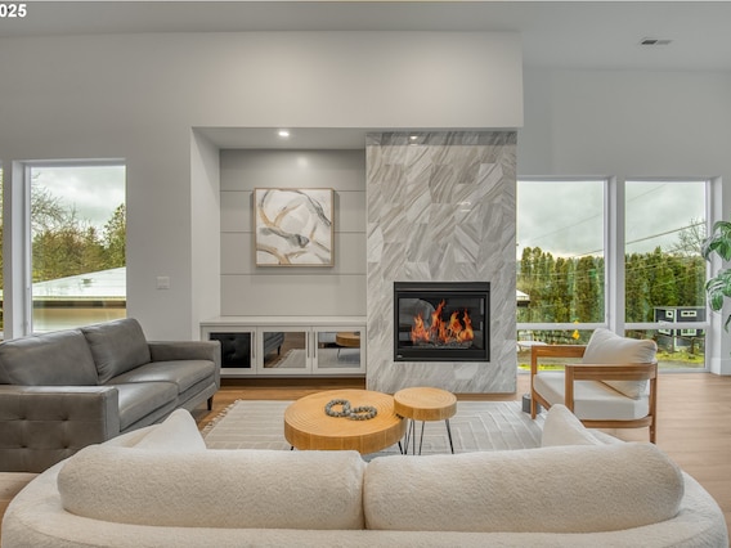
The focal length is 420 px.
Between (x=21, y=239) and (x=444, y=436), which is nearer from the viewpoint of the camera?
(x=444, y=436)

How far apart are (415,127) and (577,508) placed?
3.71 m

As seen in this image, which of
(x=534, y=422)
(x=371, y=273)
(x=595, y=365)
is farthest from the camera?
(x=371, y=273)

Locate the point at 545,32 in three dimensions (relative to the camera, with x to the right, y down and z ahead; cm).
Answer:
(173, -232, 396)

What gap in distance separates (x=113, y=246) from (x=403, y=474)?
456 cm

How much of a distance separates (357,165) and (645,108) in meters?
3.36

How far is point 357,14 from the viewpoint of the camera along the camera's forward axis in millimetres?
3755

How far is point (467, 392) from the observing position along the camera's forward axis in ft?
13.6

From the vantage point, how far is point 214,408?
3768 mm

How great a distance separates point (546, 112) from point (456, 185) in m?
1.61

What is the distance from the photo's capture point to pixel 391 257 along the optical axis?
4.18 metres

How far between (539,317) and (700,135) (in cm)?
277

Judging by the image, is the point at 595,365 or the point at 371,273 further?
the point at 371,273

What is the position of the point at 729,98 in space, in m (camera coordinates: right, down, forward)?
(4.18, -2.02, 4.66)

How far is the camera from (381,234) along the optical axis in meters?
4.16

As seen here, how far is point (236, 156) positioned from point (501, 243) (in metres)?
3.08

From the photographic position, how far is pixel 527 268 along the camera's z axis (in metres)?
4.82

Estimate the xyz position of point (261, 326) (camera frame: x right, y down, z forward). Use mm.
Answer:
(-1054, 533, 4309)

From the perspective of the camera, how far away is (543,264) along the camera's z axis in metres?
4.81

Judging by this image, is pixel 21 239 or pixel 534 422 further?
pixel 21 239

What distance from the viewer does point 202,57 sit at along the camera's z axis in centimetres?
409

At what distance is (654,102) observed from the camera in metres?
4.66

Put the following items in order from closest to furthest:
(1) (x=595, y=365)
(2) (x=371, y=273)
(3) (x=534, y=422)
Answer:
(1) (x=595, y=365)
(3) (x=534, y=422)
(2) (x=371, y=273)
